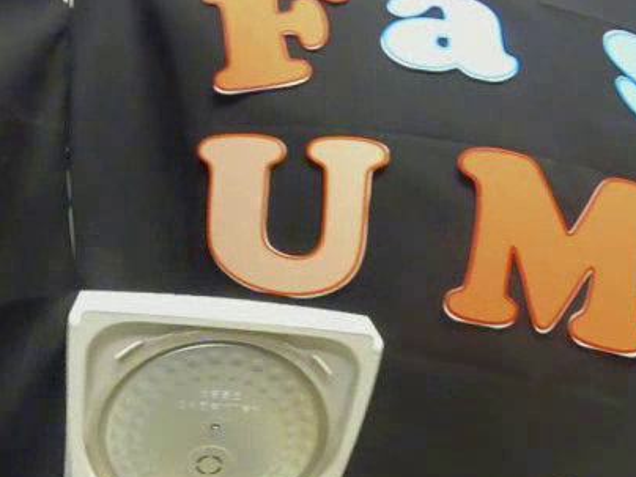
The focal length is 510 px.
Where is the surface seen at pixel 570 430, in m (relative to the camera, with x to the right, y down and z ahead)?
(0.435, 0.298, 0.695)

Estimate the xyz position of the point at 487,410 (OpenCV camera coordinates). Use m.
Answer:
(0.288, 0.282, 0.741)

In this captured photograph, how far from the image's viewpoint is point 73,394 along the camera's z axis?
13.09 inches

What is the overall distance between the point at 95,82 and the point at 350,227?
0.672 metres

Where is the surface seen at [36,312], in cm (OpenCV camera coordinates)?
(-54.7, 14.9, 86.6)

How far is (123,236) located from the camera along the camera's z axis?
38.89 inches

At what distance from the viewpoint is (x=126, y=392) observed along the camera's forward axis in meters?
0.354

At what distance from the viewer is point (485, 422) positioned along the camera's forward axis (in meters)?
0.738

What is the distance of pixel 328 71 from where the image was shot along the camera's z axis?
34.96 inches

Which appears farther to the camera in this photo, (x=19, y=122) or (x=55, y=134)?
(x=55, y=134)

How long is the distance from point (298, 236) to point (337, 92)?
307 millimetres

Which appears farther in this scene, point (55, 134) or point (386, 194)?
point (55, 134)

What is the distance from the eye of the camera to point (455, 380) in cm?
76.5

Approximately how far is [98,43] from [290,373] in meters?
1.017

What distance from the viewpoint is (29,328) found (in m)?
0.836

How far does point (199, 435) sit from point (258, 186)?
23.80 inches

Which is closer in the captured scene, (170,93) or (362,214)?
(362,214)

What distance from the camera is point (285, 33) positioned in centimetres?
91.8

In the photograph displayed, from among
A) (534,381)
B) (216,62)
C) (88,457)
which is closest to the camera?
(88,457)

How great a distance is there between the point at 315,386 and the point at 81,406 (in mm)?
189

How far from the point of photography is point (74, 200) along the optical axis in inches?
40.17

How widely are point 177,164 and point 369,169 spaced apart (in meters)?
0.375

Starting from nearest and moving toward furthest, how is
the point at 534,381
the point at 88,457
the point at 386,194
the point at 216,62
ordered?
the point at 88,457
the point at 534,381
the point at 386,194
the point at 216,62
